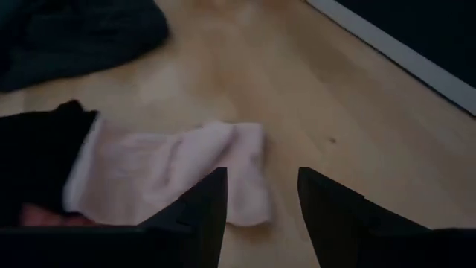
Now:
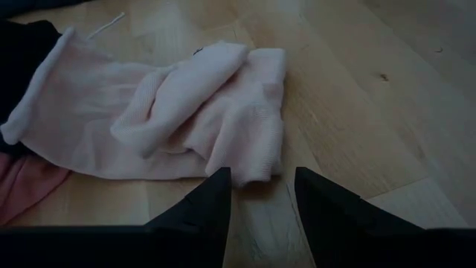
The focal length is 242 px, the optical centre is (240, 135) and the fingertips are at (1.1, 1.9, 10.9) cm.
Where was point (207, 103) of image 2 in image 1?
[208, 169]
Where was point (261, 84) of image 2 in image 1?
[247, 153]
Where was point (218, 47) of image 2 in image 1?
[214, 126]
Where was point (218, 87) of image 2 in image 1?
[215, 157]
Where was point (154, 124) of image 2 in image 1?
[173, 189]
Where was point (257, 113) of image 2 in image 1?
[248, 176]
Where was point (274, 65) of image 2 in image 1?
[256, 138]
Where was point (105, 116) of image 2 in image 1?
[129, 179]
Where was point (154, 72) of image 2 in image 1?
[165, 144]
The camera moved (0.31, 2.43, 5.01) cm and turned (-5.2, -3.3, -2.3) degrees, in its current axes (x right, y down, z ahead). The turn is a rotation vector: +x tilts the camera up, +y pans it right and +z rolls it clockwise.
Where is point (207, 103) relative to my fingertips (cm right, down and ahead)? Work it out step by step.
Match in image 1: (208, 169)
Lens distortion: small
Corrected for the turn = (208, 169) rotated by (5.2, 3.3, 2.3) degrees = (221, 146)
Parallax in y = 146 - 103 = 43 px
Pixels from centre = 146 - 135 = 11 px
Depth = (focal length × move down - pixels from centre × move ahead) / parallax = (242 × 2.43 - 11 × 5.01) / 43 = (588.06 - 55.11) / 43 = 532.95 / 43 = 12.4 cm
Right of the camera = (x - centre x) × depth / focal length = (207 - 240) × 12.4 / 242 = -1.7 cm
Down from the camera = (y - centre y) × depth / focal length = (103 - 135) × 12.4 / 242 = -1.6 cm
Offset = (right, down, depth) - fingertips = (-1.7, -1.6, 12.4) - (1.1, 1.9, 10.9) = (-2.8, -3.5, 1.5) cm
Between the fingers? no
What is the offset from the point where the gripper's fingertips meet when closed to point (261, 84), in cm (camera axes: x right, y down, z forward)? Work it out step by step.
Match in image 1: (247, 153)
Lens distortion: small
Corrected for the turn = (247, 153) rotated by (5.2, 3.3, 2.3) degrees = (261, 132)
Parallax in y = 132 - 84 = 48 px
Pixels from centre = 132 - 135 = -3 px
Depth = (focal length × move down - pixels from centre × move ahead) / parallax = (242 × 2.43 - (-3) × 5.01) / 48 = (588.06 - (-15.03)) / 48 = 603.09 / 48 = 12.6 cm
Right of the camera = (x - centre x) × depth / focal length = (261 - 240) × 12.6 / 242 = 1.1 cm
Down from the camera = (y - centre y) × depth / focal length = (84 - 135) × 12.6 / 242 = -2.7 cm
Offset = (right, down, depth) - fingertips = (1.1, -2.7, 12.6) - (1.1, 1.9, 10.9) = (0.0, -4.6, 1.7) cm
Between the fingers? no
